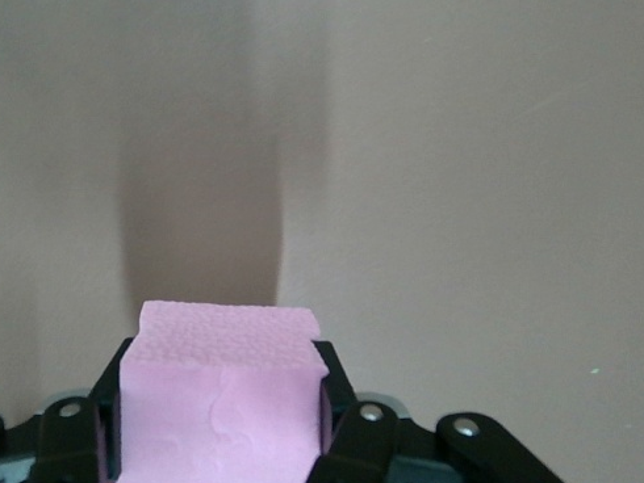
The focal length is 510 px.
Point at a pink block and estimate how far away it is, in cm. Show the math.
Position in the image: (220, 382)
Opposite edges: (120, 400), (319, 410)
Size in the image = √((319 - 120)² + (410 - 400)²) = 199 px
Physical size ≈ 5.0 cm
Distance from the camera = focal length · physical size / size in the image = 510 · 5.0 / 199 = 12.8 cm
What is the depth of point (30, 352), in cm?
22.4
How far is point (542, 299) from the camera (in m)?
0.240
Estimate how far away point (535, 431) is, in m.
0.250
